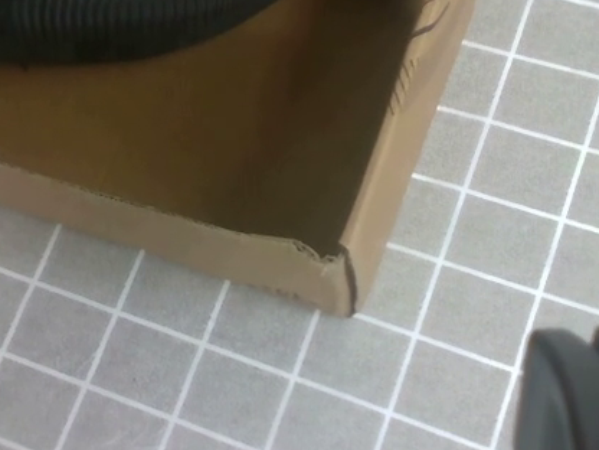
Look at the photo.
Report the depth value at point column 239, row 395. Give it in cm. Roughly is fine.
Looks like 42 centimetres.
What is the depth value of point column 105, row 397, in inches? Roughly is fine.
Depth: 17 inches.
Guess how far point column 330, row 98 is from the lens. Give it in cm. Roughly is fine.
I'd estimate 46 centimetres.
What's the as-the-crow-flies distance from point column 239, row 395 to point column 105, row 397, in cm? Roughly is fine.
approx 7 centimetres
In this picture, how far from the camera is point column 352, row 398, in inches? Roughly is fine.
Approximately 16 inches.
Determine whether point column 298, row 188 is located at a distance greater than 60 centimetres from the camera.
no
